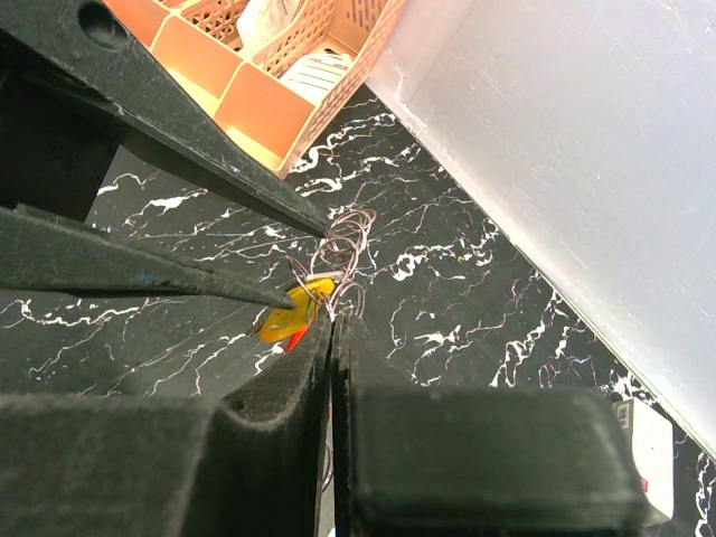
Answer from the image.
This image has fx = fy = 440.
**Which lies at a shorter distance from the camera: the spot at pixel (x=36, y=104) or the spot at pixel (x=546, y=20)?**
the spot at pixel (x=36, y=104)

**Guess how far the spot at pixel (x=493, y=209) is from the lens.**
around 610 millimeters

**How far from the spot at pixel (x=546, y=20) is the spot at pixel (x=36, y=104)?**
around 535 millimeters

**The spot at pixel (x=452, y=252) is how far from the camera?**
around 538 millimeters

